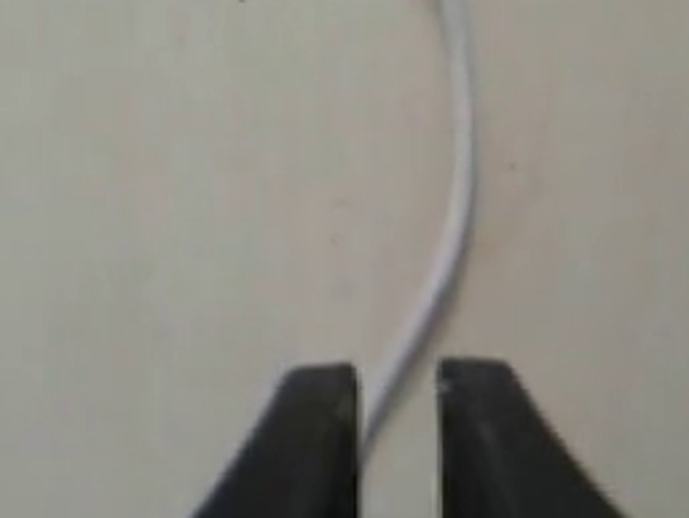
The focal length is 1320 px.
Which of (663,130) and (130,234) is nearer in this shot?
(663,130)

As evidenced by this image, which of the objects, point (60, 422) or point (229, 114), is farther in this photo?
point (60, 422)

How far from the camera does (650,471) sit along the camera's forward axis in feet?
0.498

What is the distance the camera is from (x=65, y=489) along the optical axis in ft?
0.573

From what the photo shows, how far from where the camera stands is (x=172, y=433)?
0.167m

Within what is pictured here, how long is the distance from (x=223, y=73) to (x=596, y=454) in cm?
6.1

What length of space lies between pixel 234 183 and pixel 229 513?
2.60 inches

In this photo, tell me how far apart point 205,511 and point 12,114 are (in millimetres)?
79

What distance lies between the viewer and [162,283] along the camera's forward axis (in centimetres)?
16.0

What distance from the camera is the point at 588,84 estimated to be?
0.138 meters

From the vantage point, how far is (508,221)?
0.146 meters

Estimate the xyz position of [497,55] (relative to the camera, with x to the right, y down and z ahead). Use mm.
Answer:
(16, -22, 139)

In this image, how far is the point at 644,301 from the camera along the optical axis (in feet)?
0.475

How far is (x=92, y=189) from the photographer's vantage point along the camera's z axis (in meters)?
0.158

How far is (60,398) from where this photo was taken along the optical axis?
0.557 feet

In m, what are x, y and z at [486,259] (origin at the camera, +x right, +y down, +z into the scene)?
(0.016, 0.000, 0.148)

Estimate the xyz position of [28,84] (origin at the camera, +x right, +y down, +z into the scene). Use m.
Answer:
(-0.037, -0.021, 0.156)

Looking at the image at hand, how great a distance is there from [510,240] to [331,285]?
22mm

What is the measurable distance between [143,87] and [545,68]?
47 mm

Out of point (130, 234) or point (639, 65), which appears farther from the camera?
point (130, 234)
